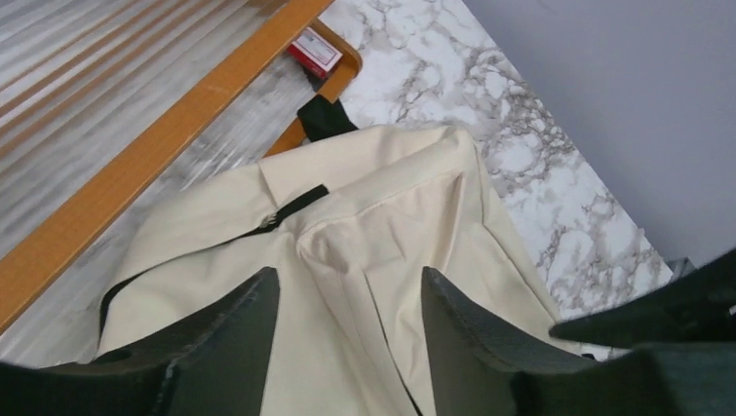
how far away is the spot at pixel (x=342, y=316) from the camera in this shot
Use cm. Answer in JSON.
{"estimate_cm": 30.7}
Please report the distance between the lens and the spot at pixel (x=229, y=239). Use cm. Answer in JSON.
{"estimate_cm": 32.3}
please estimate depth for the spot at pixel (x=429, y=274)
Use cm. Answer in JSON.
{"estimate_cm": 13.6}
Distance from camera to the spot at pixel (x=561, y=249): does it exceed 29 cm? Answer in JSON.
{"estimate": true}
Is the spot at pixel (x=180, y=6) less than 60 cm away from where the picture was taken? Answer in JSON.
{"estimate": true}
